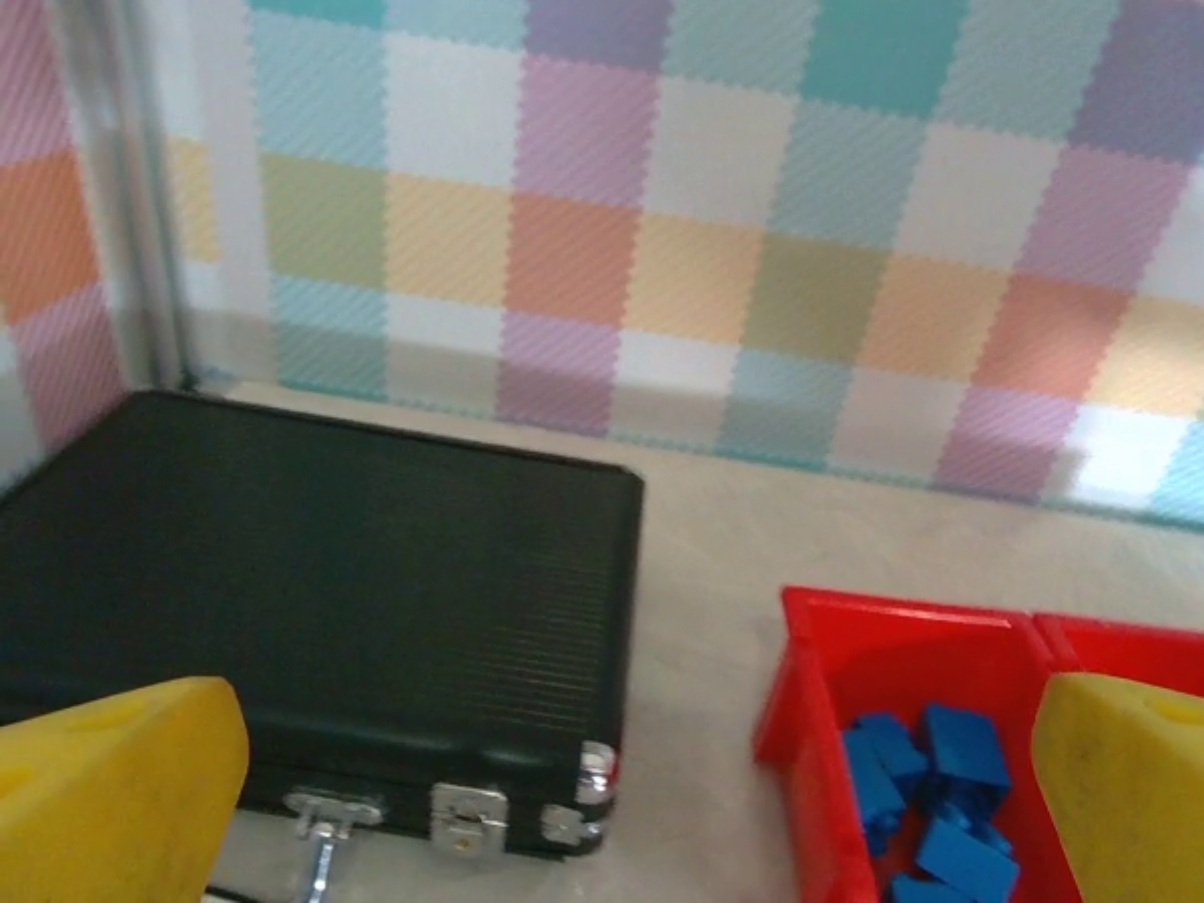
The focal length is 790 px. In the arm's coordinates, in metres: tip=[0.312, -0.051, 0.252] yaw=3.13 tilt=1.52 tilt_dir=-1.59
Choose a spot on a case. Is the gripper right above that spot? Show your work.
Case: at (304, 605)
Where the gripper would land: below the image
Gap right in the image ≈ -0.109 m
Gap up in the image ≈ 0.182 m
Image right, in the arm's axes = (cos(yaw), sin(yaw)) = (cos(3.13), sin(3.13)) = (-1.000, 0.012)
Image up, in the arm's axes = (-sin(yaw), cos(yaw)) = (-0.012, -1.000)
Move = gap right · image right + gap up · image up = -0.109 · (-1.000, 0.012) + 0.182 · (-0.012, -1.000) = (0.107, -0.183) m
Goal = tip + move = (0.312, -0.051) + (0.107, -0.183) = (0.419, -0.234) m
Length of the move = √(0.107² + (-0.183)²) = 0.212 m
Lined up (within 0.02 m)? 0.212 ≥ 0.02, so no
